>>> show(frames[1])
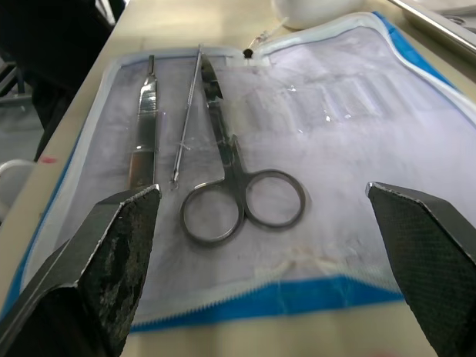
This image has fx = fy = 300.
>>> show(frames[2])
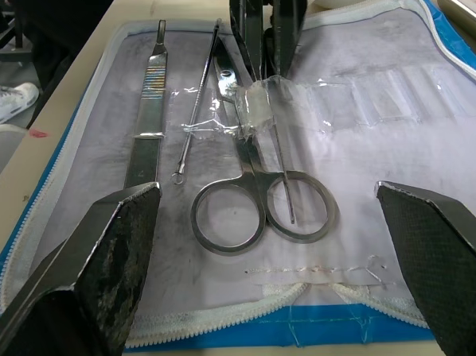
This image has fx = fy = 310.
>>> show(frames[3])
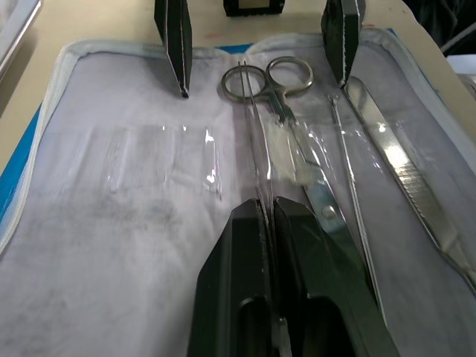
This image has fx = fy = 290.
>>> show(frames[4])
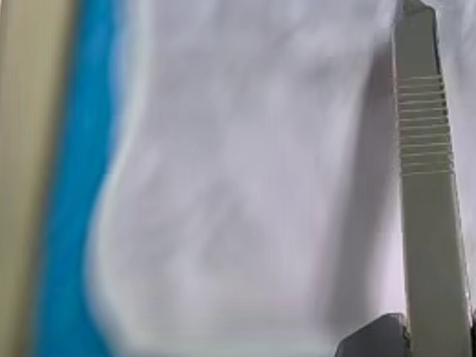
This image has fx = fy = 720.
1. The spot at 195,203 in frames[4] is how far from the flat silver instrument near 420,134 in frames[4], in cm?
About 4.5 cm
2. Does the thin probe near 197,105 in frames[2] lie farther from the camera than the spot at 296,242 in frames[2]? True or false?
True
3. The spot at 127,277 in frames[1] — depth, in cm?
About 6.9 cm
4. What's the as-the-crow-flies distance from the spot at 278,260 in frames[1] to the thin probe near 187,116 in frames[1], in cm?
About 8.2 cm
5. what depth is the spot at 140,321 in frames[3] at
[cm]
About 8.0 cm
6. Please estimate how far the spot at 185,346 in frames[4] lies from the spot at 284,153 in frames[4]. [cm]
About 4.2 cm
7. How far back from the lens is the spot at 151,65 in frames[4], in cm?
About 15.4 cm
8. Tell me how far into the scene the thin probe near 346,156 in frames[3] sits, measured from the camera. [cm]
About 11.8 cm
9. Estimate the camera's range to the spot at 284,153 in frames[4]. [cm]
About 14.3 cm
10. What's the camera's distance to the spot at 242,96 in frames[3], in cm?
About 14.0 cm
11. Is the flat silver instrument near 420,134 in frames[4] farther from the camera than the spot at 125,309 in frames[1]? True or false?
True
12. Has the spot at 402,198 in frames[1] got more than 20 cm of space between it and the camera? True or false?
False
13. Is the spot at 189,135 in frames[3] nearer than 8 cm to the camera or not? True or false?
False
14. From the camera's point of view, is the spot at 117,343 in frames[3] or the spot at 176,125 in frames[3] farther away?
The spot at 176,125 in frames[3]
